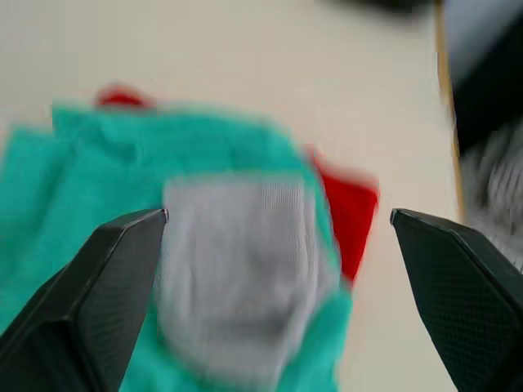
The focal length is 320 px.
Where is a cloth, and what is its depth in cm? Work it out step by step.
Pixel: (246, 275)
Edge pixels: (160, 279), (337, 285)
Size in the image = sqrt((337 - 160)**2 + (285 - 279)**2) = 177 px
Real size ~ 10.6 cm
Depth = focal length * real size / size in the image = 320 * 10.6 / 177 = 19.2 cm
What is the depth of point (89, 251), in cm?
6.7
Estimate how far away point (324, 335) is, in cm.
18.6
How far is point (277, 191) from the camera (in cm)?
21.5
